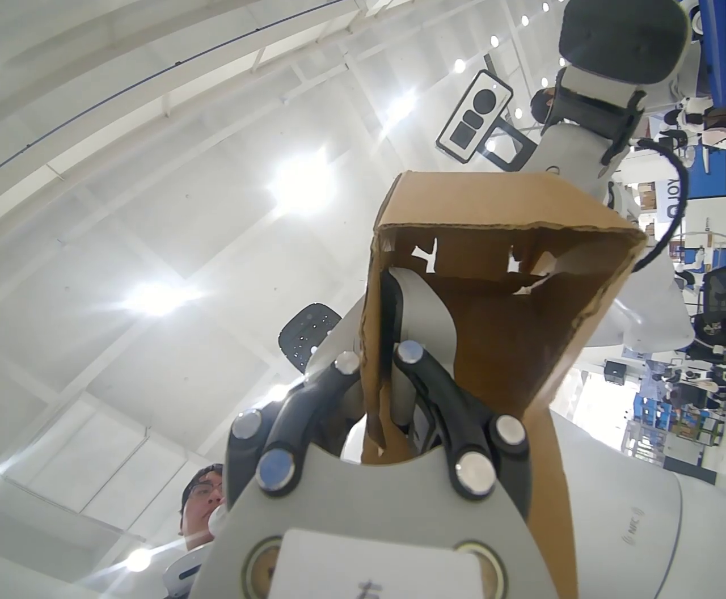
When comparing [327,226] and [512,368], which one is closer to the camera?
[512,368]

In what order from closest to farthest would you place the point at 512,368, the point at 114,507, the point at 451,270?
1. the point at 512,368
2. the point at 451,270
3. the point at 114,507

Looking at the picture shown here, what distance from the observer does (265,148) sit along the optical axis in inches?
125.20

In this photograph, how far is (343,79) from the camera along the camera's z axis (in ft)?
11.520

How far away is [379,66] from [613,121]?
181.67 inches

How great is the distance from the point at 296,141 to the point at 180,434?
3.976m

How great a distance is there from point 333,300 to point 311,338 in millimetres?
3195

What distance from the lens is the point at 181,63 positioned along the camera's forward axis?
7.639ft

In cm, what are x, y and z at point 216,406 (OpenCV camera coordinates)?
(-198.2, 159.3, 330.6)

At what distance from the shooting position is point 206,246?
9.879 feet

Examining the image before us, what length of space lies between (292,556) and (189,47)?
3.769 meters

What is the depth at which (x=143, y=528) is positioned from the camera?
3.246m

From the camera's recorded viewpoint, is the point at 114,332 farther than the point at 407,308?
Yes

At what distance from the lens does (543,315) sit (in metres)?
0.138

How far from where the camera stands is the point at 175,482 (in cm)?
340.5

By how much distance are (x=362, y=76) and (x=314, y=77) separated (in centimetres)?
71.7

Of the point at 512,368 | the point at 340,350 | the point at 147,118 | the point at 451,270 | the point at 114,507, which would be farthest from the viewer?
the point at 114,507

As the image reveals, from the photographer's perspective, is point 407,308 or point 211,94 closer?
point 407,308

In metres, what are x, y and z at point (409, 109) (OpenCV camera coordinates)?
(0.561, -2.551, 3.958)

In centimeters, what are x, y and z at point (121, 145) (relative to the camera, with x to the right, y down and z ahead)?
(-248.7, -134.6, 245.6)

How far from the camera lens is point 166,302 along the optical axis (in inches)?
114.57

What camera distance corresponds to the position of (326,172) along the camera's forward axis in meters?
3.550

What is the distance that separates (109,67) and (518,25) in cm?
624.2
